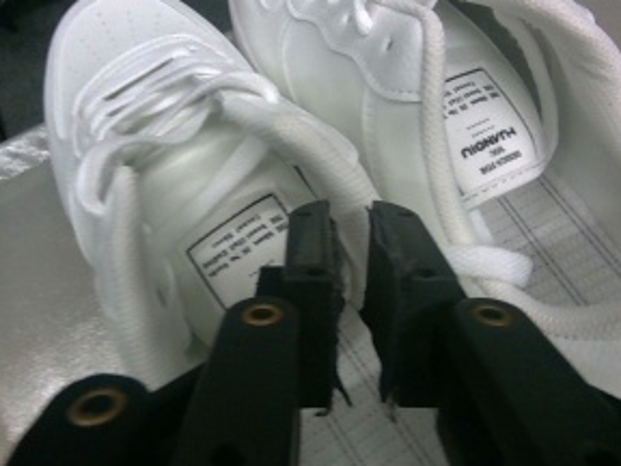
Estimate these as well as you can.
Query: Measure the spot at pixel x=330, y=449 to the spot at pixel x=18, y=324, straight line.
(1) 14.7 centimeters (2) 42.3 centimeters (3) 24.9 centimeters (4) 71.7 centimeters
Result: 1
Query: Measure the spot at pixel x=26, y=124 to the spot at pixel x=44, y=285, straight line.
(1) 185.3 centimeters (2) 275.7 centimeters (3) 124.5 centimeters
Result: 3
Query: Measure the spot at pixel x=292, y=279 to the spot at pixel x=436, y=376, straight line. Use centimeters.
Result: 3.0 centimeters
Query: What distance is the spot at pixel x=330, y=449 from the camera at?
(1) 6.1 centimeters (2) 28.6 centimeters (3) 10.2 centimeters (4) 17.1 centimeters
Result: 4
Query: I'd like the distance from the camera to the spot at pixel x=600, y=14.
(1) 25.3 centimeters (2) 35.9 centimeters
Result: 1
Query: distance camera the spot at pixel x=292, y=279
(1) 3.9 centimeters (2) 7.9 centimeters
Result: 2
